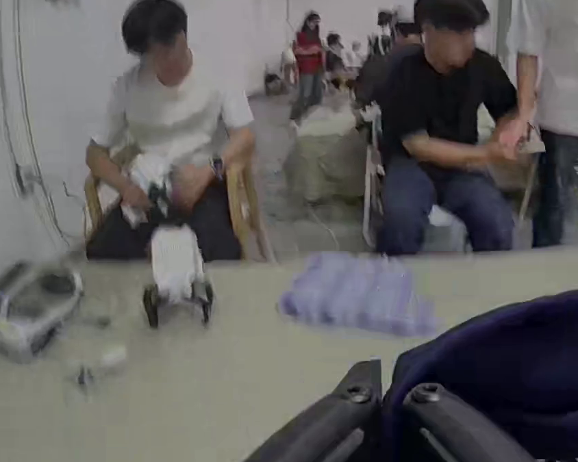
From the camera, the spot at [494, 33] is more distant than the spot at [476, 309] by 3.7 m.
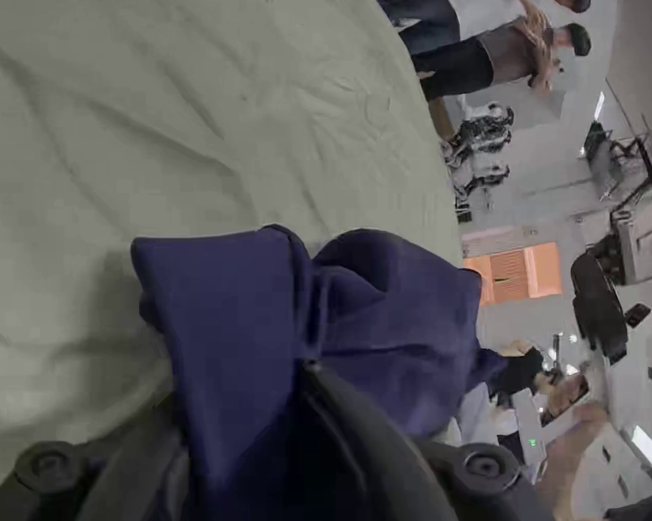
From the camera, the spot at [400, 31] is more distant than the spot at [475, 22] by 0.3 m.
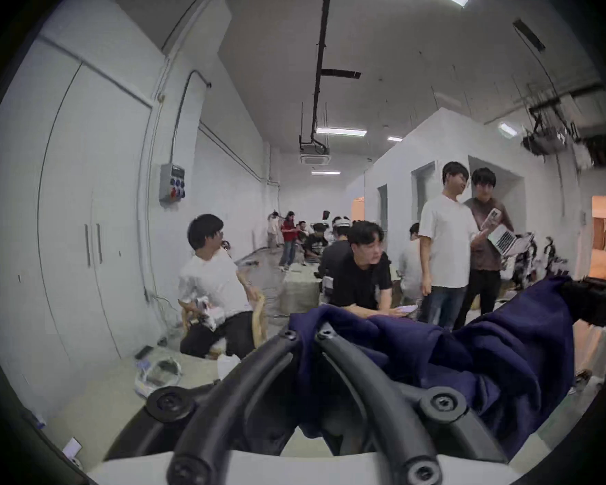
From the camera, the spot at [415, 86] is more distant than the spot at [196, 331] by 2.8 m.
